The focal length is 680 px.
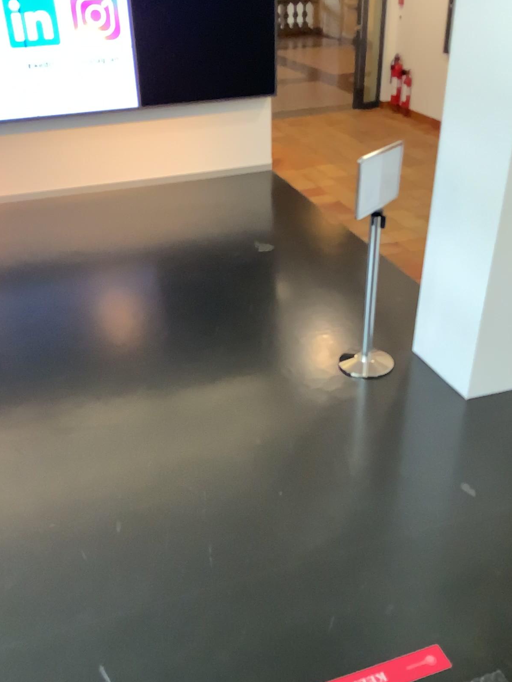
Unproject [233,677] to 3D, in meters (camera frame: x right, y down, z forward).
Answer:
(-0.08, 1.26, 2.51)

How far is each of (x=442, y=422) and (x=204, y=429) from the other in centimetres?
136

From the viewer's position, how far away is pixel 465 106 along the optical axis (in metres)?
3.54

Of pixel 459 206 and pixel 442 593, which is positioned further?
pixel 459 206

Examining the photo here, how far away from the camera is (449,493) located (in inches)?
133

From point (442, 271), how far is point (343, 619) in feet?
7.11

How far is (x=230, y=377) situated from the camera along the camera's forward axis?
4.31 m

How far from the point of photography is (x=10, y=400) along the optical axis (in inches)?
162

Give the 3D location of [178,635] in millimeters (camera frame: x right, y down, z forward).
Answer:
(-308, 1172, 2672)

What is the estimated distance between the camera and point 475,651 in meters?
2.61

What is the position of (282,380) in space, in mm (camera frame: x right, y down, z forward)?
(162, 251, 4268)

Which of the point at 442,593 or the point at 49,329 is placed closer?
the point at 442,593

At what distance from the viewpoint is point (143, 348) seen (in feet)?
15.2

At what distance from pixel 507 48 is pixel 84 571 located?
3.04 meters

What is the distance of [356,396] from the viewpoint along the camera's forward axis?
4110 millimetres

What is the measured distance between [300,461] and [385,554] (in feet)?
2.39

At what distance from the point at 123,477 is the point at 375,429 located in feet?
4.64

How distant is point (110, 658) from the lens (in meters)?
2.59

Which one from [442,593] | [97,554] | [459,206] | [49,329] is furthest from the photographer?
[49,329]

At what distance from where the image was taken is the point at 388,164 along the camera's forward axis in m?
4.04

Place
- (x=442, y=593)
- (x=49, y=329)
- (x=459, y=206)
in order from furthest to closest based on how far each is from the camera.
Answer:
(x=49, y=329)
(x=459, y=206)
(x=442, y=593)

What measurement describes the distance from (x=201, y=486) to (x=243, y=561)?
1.76ft
